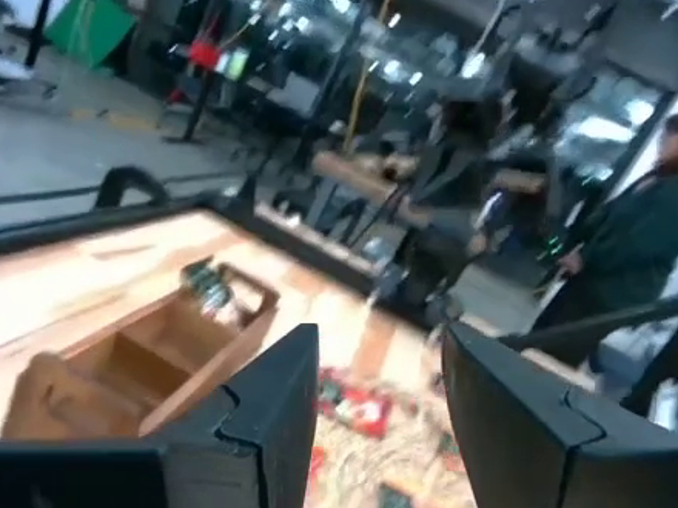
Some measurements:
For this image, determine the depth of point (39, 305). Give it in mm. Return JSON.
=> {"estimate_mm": 416}
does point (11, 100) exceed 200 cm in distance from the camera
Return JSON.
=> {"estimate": true}
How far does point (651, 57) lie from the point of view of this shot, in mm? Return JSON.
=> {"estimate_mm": 3908}
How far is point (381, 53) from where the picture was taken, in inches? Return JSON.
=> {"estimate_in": 155.6}
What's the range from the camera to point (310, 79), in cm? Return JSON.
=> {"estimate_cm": 409.9}
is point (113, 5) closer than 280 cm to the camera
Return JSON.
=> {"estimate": false}
